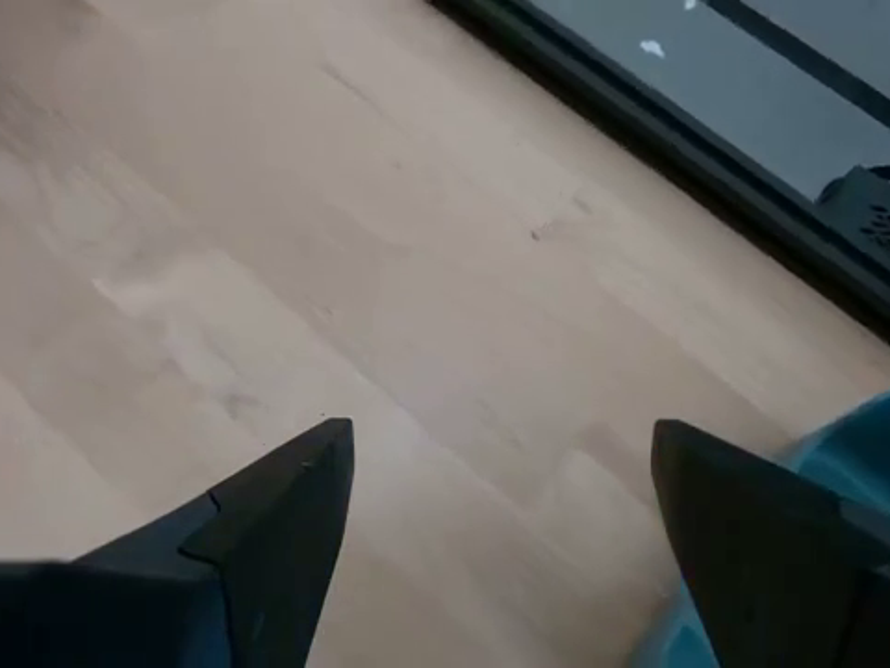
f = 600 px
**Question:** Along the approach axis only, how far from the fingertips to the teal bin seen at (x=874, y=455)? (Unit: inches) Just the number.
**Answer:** 3.8

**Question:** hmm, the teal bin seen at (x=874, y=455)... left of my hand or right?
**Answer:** right

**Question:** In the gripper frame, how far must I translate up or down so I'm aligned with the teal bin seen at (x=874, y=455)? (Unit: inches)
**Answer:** 2.5 down

